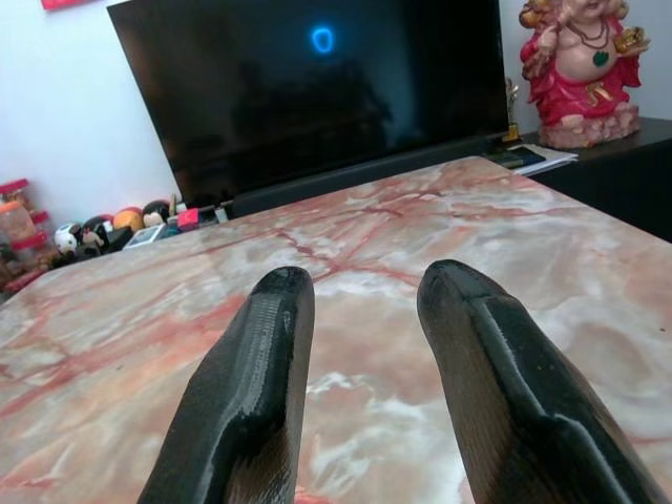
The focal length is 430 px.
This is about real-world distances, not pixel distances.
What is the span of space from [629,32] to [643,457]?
1296 millimetres

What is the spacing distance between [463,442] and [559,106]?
133.5 centimetres

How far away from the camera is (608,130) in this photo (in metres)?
1.160

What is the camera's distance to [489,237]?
1.550 feet

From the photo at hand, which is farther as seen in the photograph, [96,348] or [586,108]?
[586,108]

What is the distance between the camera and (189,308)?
50.9 cm

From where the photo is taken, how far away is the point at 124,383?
1.303 ft

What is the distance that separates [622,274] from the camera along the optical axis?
1.154ft

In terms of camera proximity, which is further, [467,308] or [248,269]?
[248,269]

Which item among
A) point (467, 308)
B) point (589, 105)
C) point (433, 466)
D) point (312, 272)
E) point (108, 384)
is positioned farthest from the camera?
point (589, 105)

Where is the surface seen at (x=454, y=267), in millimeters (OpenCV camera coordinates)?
(25, 3, 95)

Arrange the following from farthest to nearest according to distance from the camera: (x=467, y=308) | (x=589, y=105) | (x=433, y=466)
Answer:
(x=589, y=105)
(x=433, y=466)
(x=467, y=308)

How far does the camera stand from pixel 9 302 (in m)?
0.722

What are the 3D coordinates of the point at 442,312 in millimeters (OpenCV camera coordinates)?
(22, 13, 93)

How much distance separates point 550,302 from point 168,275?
51.7 cm

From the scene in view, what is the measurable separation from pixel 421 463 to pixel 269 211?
0.639 meters

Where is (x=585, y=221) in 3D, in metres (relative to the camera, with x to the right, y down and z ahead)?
(0.261, -0.033, 0.452)

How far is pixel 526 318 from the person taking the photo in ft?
0.230

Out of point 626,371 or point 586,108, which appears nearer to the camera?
point 626,371

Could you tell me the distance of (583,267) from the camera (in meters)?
0.376

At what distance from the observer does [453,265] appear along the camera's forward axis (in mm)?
97

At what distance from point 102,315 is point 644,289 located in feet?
1.974

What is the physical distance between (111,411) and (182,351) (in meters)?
0.081
